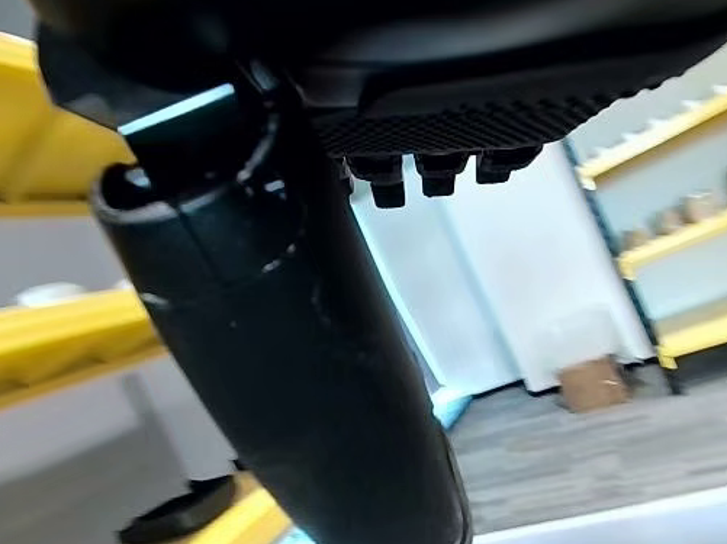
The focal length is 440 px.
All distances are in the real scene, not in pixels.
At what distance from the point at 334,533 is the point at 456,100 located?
0.08 metres

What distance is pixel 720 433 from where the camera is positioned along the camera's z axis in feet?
4.30

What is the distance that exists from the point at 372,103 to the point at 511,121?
0.079ft

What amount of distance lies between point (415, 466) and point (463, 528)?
2.7cm

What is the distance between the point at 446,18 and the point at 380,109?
18 millimetres

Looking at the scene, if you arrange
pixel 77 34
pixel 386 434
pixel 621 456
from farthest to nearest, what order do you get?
pixel 621 456
pixel 386 434
pixel 77 34

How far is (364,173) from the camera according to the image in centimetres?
12.4

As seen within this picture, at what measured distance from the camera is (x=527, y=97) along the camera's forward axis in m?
0.07

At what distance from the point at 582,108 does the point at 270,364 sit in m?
0.06

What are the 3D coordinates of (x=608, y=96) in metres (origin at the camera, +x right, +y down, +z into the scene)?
(0.037, -0.026, 0.065)

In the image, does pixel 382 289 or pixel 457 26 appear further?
pixel 382 289

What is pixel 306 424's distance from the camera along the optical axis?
0.07m

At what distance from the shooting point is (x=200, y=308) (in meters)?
0.06

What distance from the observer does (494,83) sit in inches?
2.53

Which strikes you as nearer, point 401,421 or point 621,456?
point 401,421

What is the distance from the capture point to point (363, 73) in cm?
6.3

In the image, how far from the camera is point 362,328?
0.226 ft

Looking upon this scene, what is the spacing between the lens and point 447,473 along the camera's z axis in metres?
0.09

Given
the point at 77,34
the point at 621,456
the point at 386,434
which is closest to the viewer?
the point at 77,34

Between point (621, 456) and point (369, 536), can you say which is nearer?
point (369, 536)

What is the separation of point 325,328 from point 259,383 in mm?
13

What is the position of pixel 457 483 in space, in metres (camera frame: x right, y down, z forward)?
(0.021, 0.046, 0.091)

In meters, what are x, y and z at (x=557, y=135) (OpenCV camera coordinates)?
(0.036, -0.026, 0.082)
